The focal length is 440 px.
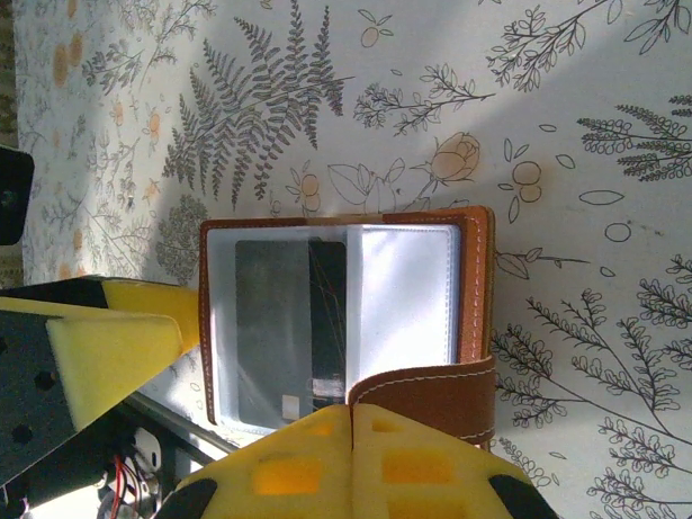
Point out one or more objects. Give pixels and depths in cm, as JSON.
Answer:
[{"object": "dark card", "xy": [273, 331], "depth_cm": 19.1}]

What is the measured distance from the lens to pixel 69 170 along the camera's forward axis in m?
0.401

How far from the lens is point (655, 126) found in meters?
0.118

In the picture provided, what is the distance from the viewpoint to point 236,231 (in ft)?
0.642

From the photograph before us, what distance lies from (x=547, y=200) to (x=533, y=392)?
0.062 metres

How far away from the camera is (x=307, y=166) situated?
0.669 feet

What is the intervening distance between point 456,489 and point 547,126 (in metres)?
0.115

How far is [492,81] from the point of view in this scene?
0.482 feet

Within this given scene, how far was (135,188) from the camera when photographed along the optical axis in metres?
0.316

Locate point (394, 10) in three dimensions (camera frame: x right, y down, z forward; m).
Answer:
(0.019, -0.097, 0.170)

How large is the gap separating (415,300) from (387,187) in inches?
2.02

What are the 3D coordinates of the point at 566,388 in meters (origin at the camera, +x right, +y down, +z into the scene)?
(0.069, 0.040, 0.136)

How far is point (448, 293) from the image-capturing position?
14.0cm

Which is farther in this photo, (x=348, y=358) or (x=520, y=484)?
(x=348, y=358)

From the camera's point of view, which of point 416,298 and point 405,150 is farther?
point 405,150

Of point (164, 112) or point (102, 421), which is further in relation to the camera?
point (102, 421)

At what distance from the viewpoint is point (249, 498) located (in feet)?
0.199

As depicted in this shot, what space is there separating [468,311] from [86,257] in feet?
1.199
